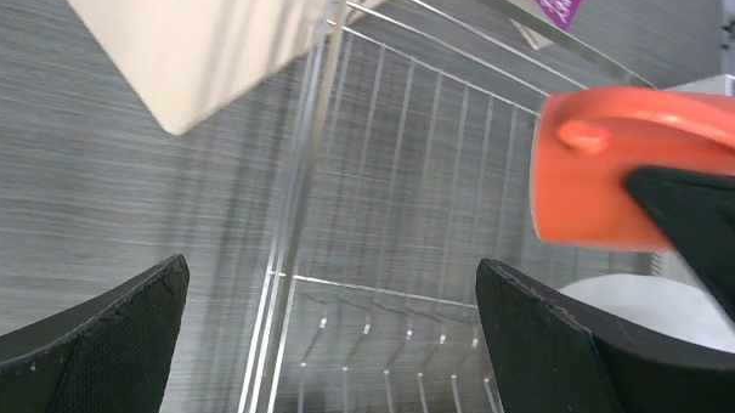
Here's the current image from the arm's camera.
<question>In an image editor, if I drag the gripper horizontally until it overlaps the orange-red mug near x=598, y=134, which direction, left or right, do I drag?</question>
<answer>right</answer>
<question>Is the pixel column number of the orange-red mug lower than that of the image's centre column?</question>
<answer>no</answer>
